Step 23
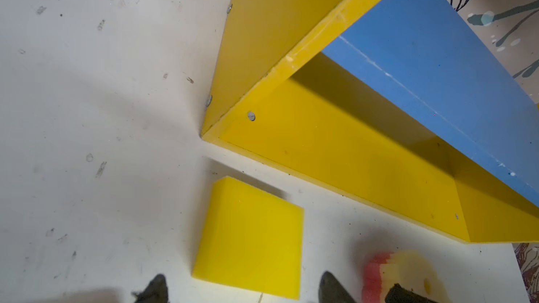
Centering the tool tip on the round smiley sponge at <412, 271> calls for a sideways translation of 187 millimetres to the right.
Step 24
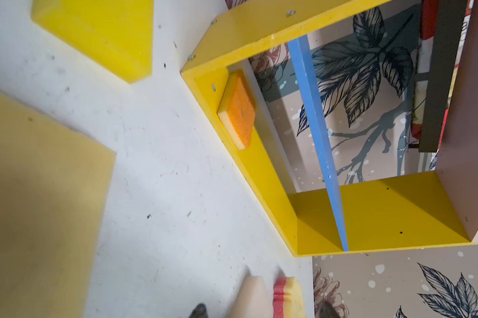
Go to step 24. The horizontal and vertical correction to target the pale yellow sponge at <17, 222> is 113 millimetres to the left and 25 millimetres up.
